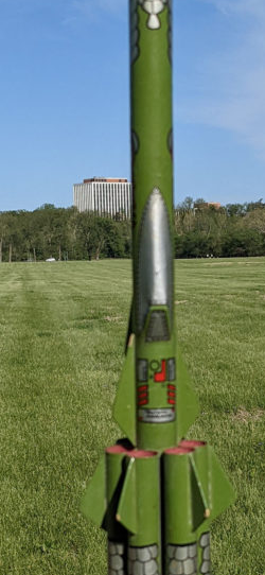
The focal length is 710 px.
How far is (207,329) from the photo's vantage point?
46.4 feet

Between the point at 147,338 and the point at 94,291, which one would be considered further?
the point at 94,291

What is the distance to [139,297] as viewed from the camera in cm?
271

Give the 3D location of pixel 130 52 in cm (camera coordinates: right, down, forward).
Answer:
(-1, -88, 257)

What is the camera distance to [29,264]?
237 ft

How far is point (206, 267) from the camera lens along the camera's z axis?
47406 millimetres

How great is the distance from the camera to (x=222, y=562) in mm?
4758

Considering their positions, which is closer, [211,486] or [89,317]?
[211,486]

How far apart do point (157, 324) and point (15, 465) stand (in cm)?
438

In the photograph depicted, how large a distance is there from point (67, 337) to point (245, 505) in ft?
28.0

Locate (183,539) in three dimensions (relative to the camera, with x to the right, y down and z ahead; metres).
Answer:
(0.19, 0.89, 2.66)

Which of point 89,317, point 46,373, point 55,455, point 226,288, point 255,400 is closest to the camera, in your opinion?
point 55,455

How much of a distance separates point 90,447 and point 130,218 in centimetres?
473

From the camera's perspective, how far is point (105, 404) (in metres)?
8.58

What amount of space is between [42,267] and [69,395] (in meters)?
51.7

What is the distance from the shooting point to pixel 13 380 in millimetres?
10127

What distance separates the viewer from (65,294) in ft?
82.1

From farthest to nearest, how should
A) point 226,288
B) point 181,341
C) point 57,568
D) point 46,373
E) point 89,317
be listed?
point 226,288 → point 89,317 → point 181,341 → point 46,373 → point 57,568

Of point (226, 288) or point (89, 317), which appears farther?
point (226, 288)

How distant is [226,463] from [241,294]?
620 inches

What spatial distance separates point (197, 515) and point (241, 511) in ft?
9.85

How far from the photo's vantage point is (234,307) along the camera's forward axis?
18.0 meters

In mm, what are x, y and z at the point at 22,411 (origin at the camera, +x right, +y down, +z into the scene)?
(-1261, 1404, 8409)
